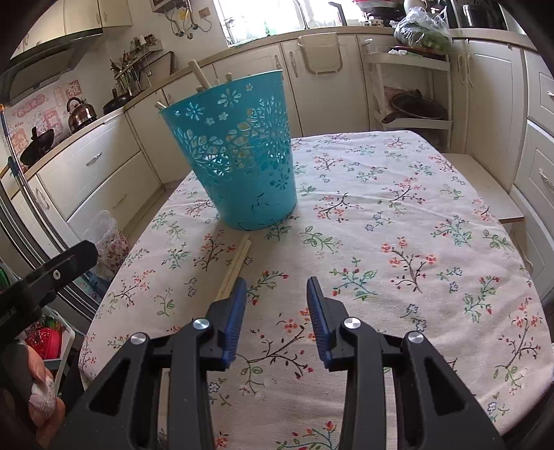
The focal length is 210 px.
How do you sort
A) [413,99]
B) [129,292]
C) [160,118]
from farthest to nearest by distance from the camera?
[160,118] > [413,99] > [129,292]

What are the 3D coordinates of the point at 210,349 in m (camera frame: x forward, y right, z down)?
(0.067, -0.024, 0.043)

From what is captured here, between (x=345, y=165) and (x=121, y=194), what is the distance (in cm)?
135.5

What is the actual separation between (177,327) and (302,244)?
14.4 centimetres

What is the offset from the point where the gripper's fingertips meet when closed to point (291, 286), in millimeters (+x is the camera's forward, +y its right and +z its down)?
(46, 11, 9)

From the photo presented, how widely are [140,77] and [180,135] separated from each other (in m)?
1.890

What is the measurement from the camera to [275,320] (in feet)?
0.506

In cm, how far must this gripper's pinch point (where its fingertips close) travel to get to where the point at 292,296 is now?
4.2

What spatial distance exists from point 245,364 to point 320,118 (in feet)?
3.602

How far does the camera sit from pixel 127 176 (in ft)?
3.701

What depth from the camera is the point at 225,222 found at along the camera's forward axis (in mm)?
255

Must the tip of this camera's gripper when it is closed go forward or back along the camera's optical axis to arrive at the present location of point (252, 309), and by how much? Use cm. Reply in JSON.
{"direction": "forward", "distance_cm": 3.7}

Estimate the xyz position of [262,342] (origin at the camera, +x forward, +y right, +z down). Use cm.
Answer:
(14.2, -1.1, 8.1)

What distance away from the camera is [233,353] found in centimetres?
7.5

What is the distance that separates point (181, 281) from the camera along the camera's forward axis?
0.205 m

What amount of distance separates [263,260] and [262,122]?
0.420 feet

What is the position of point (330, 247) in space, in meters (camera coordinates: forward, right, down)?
(0.196, 0.050, 0.014)

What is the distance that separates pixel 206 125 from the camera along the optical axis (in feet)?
0.493

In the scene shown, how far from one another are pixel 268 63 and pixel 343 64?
36.2 centimetres

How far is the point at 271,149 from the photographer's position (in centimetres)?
18.7

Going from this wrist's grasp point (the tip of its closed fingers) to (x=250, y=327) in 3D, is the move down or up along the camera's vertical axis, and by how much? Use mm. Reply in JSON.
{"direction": "down", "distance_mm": 38}

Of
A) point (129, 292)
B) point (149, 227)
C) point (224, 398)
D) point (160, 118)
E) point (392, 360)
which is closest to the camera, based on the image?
point (392, 360)

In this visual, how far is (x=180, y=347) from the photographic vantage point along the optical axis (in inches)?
2.43

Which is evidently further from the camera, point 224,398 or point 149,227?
point 149,227

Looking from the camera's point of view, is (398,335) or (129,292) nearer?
(398,335)

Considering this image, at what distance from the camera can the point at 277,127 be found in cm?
18.1

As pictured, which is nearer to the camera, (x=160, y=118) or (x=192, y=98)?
(x=192, y=98)
